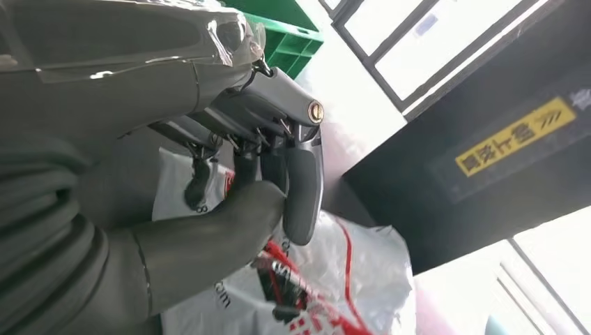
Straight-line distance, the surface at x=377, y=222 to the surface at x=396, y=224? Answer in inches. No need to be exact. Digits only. 1
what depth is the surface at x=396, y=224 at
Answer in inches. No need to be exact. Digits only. 14
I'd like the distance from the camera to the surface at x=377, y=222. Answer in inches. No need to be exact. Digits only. 14
